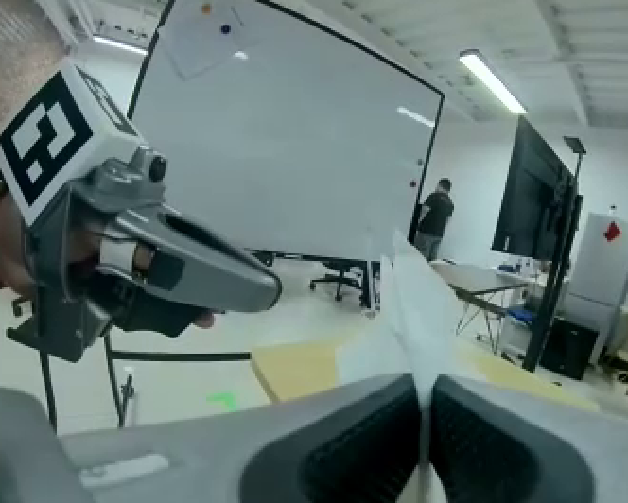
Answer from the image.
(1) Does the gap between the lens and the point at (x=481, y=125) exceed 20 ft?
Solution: no
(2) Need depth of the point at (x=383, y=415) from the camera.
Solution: 0.3 ft
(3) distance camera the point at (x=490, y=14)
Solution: 5.3 ft
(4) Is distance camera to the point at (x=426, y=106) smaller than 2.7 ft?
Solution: no
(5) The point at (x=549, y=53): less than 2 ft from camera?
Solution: no
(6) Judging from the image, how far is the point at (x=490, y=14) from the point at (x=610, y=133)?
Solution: 6.7 ft
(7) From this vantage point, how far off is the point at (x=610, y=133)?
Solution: 6.1 ft
